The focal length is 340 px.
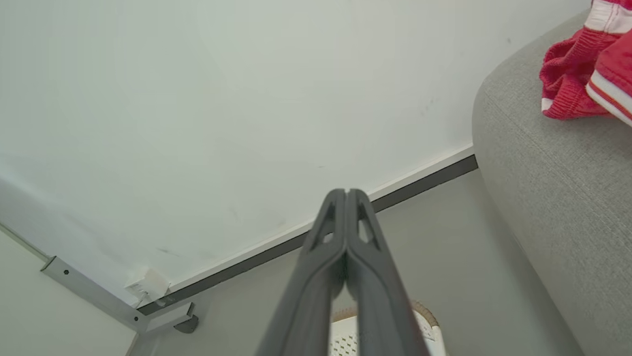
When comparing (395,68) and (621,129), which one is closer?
(621,129)

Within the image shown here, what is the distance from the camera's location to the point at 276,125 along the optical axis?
76.1 centimetres

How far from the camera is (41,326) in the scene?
79.4 cm

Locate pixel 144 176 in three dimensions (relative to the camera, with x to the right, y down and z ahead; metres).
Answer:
(-0.425, -0.003, 0.871)

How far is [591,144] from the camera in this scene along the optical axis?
24.0 cm

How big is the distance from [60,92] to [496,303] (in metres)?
0.97

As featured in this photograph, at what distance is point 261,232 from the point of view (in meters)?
0.95

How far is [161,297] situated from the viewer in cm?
107.5

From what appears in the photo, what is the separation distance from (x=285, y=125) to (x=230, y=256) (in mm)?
470

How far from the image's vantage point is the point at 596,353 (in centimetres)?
24.1

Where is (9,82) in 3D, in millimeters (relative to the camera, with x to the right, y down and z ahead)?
(-661, -207, 756)

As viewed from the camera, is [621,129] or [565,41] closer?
[621,129]

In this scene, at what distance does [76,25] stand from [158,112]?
0.695ft

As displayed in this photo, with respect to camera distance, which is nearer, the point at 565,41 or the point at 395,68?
the point at 565,41

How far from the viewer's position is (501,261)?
1.874 ft

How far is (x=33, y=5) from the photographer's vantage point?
65.8cm

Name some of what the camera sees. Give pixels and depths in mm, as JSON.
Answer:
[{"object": "seat", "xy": [596, 233], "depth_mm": 217}]

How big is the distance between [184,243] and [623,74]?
3.360 feet
